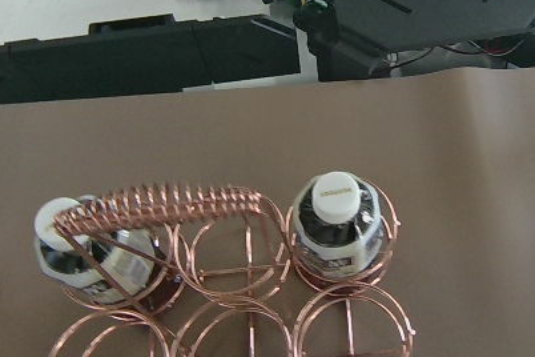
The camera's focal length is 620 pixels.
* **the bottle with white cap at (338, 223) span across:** 6.1 centimetres.
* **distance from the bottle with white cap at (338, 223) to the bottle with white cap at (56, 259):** 21.4 centimetres.
